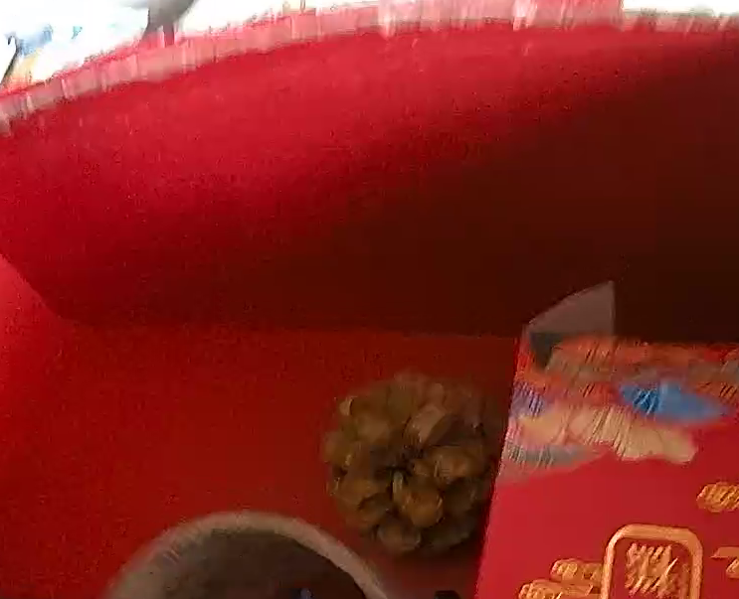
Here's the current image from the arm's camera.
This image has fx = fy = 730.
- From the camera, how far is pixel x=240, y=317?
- Around 28.3 cm.
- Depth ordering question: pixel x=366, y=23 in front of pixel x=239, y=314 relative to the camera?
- Yes.
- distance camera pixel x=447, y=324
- Roughly 25.2 cm from the viewpoint.
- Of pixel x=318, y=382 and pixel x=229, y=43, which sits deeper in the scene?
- Pixel x=318, y=382, it's more distant.
